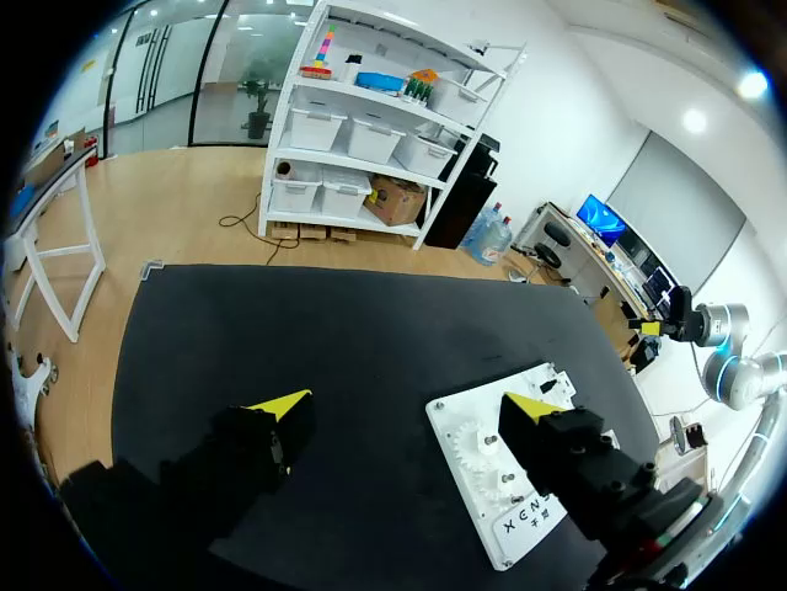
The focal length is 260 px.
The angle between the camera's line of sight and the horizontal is 40 deg.
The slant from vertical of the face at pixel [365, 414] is 90 deg.
